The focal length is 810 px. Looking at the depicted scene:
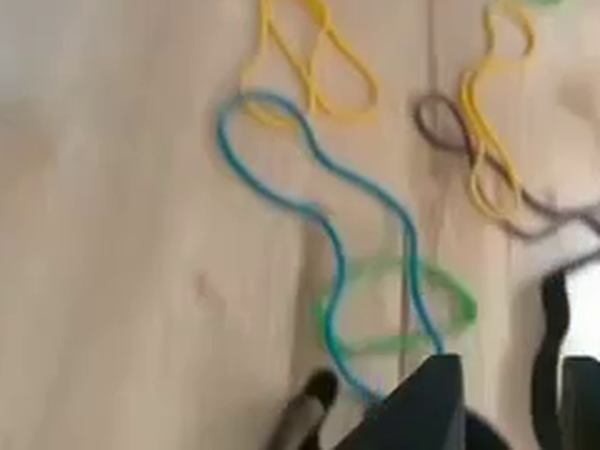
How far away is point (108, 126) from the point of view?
29.5 cm

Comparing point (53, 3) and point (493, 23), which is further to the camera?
point (493, 23)

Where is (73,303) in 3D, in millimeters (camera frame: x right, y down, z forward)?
(-66, 24, 262)

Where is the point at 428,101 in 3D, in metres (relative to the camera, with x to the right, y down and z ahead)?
(0.060, -0.057, 0.375)

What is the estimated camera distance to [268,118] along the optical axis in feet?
1.074

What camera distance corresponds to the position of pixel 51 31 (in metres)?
0.301

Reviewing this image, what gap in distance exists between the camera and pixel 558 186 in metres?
0.393

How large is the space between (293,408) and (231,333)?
3.3 centimetres

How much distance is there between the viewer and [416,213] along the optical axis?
34.1 cm

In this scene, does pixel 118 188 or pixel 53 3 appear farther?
pixel 53 3

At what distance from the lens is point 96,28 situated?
1.017 feet

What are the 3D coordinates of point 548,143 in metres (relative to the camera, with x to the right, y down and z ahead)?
(0.126, -0.042, 0.404)

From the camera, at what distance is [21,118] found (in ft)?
0.924

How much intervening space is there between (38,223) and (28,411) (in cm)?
5.8

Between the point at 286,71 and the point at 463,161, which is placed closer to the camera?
the point at 286,71

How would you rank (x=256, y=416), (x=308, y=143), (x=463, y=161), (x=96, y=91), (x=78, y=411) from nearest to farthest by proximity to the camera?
(x=78, y=411) → (x=256, y=416) → (x=96, y=91) → (x=308, y=143) → (x=463, y=161)

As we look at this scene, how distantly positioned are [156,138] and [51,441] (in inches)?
4.33

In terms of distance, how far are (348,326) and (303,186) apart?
0.189 ft

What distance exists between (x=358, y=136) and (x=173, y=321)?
4.67 inches

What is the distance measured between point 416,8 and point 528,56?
0.235 ft

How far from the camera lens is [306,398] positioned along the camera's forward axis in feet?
0.884

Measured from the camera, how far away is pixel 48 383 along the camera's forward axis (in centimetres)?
24.8

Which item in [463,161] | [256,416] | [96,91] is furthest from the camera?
[463,161]
